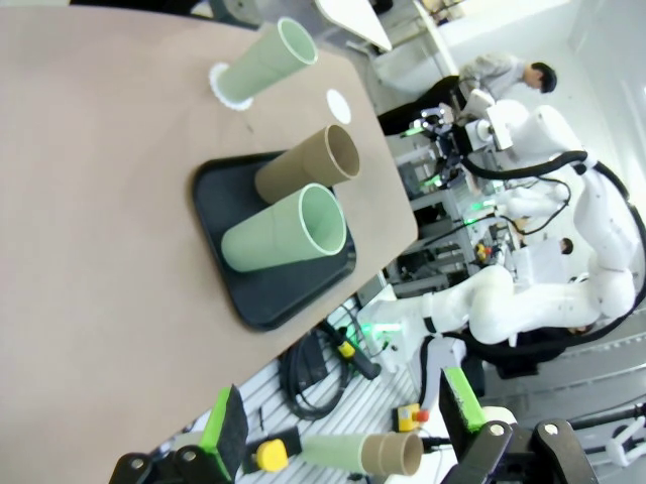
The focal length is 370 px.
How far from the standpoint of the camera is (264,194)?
0.580 m

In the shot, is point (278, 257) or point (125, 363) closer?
point (125, 363)

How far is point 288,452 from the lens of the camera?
0.654 meters

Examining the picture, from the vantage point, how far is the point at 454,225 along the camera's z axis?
85.72 inches

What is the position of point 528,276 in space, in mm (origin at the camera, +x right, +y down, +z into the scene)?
(1351, 188, 2160)

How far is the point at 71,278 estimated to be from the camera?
32.4 centimetres

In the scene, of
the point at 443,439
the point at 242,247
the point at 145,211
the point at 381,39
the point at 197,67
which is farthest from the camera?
the point at 381,39

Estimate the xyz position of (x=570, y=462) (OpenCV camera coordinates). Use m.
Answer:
(0.062, 0.054, 0.066)

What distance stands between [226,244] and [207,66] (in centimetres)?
32.0

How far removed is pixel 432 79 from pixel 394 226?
3.254 metres

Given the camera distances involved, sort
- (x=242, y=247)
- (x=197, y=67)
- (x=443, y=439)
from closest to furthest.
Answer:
(x=242, y=247)
(x=197, y=67)
(x=443, y=439)

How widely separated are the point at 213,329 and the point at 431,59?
3.683 m

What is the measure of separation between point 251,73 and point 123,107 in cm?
20.5

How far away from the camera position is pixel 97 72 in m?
0.386

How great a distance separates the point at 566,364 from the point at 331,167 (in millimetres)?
3856

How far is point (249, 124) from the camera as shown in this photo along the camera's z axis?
60.8 cm

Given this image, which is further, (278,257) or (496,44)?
(496,44)

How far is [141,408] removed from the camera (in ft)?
1.146

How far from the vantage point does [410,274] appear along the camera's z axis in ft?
8.997

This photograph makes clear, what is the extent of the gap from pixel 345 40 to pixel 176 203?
11.134 feet

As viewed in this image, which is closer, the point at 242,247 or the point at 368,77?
the point at 242,247

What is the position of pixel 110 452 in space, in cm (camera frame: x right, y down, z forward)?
(-22.6, 21.7, 30.2)

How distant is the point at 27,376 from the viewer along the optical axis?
0.259 metres
